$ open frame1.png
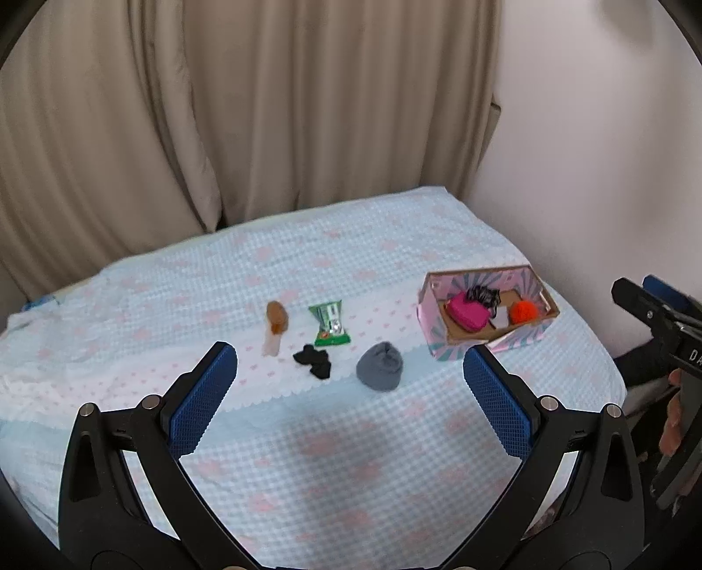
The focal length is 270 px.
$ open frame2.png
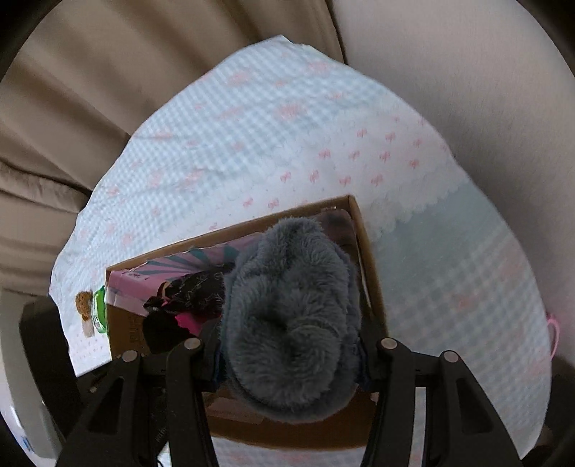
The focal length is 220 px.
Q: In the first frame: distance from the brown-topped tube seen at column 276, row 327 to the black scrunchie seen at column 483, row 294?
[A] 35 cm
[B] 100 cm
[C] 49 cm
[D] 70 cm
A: C
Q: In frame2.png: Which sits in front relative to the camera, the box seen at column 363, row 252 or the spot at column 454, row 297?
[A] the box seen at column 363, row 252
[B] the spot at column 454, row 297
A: A
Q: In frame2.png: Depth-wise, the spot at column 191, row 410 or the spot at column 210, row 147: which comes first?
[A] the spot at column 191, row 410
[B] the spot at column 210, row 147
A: A
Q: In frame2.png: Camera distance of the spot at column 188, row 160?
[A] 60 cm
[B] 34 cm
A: B
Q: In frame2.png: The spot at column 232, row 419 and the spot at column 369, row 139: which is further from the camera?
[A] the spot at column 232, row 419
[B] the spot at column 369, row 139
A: B
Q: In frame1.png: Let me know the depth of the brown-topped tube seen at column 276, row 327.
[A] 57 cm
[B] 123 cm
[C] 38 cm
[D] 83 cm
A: A
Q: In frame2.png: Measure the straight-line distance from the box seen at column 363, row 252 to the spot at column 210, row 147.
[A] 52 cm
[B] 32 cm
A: B
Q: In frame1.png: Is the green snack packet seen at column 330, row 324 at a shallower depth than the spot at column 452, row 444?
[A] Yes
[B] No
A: B
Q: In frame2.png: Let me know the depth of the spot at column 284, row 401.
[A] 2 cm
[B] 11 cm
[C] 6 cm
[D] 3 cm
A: C
